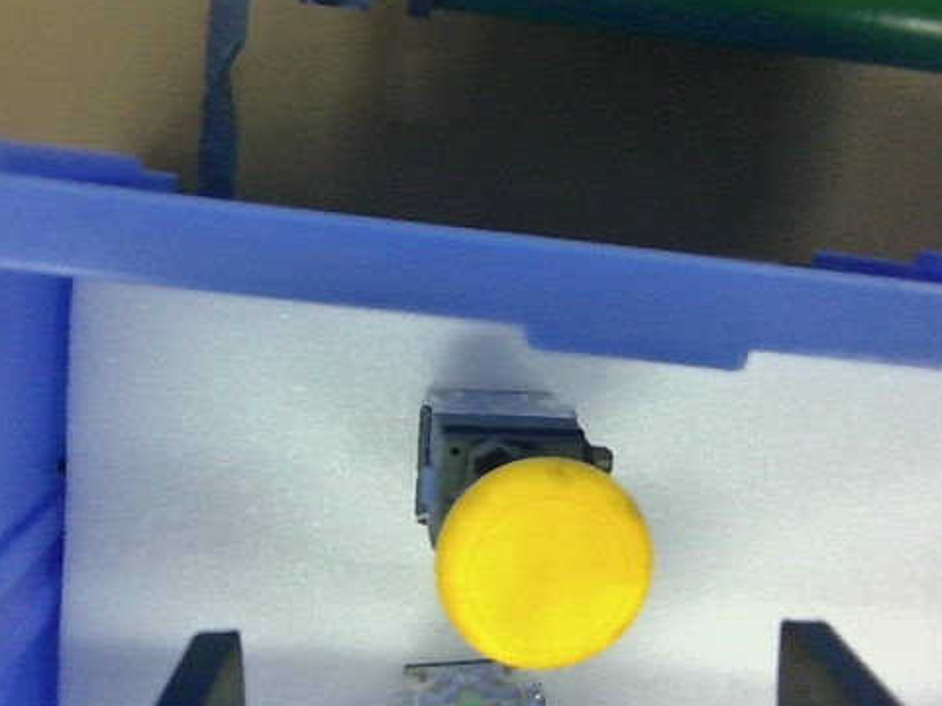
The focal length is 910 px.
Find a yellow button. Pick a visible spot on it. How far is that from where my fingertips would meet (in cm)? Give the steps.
Where the fingertips would meet: at (504, 650), depth: about 16.0 cm
Yellow button: at (544, 546), depth: about 15.9 cm
Ahead = object depth - fingertip depth = 15.9 - 16.0 = -0.1 cm
Right of the fingertips: about 0.7 cm
Down from the fingertips: about -1.9 cm
Distance = sqrt(ahead^2 + right^2 + down^2) = sqrt((-0.1)^2 + 0.7^2 + (-1.9)^2) = 2.0 cm
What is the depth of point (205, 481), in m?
0.236
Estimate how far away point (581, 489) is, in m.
0.159
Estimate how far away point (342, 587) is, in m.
0.243
